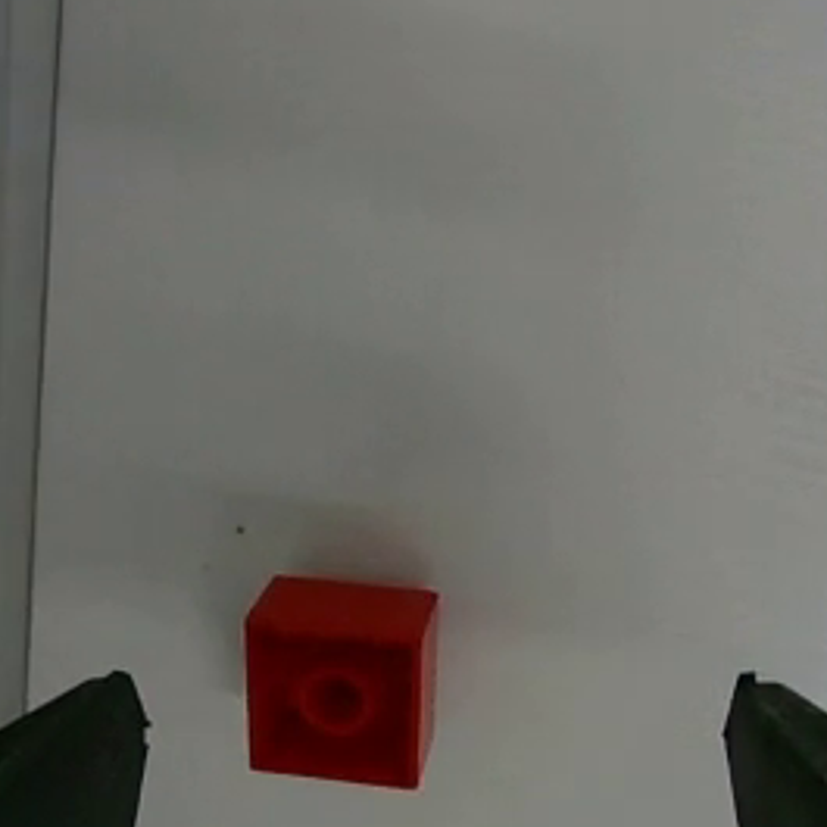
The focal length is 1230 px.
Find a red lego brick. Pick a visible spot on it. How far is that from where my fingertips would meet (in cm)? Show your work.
Where the fingertips would meet: pixel (430, 703), depth ~ 14.9 cm
Red lego brick: pixel (338, 650), depth ~ 21.4 cm
Forward = object depth - fingertip depth = 21.4 - 14.9 = 6.5 cm
Right of the fingertips ~ -1.9 cm
Down from the fingertips ~ -0.1 cm
Straight-line distance = sqrt(forward**2 + right**2 + down**2) = sqrt(6.5**2 + (-1.9)**2 + (-0.1)**2) = 6.8 cm
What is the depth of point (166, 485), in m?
0.229
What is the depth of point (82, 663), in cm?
24.8
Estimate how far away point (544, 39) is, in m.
0.189
